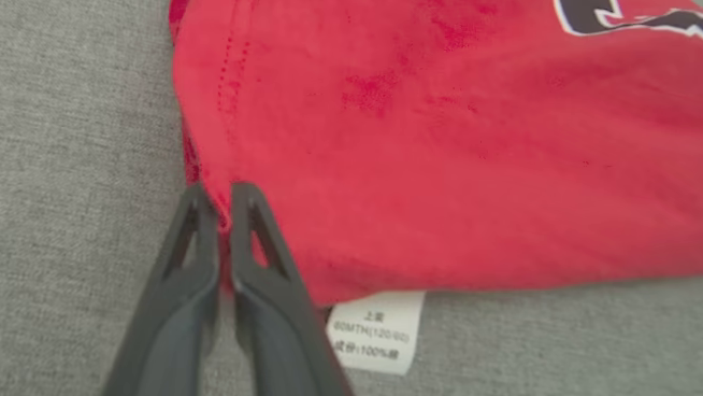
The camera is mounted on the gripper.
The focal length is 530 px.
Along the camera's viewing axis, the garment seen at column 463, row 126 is 17.7 centimetres out.
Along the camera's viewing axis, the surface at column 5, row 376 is 11.0 centimetres out.
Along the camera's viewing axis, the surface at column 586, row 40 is 20.4 centimetres out.
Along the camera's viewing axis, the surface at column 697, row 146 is 20.7 centimetres out.
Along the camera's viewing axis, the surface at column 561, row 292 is 19.3 centimetres out.
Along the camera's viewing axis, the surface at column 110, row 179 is 13.8 centimetres out.
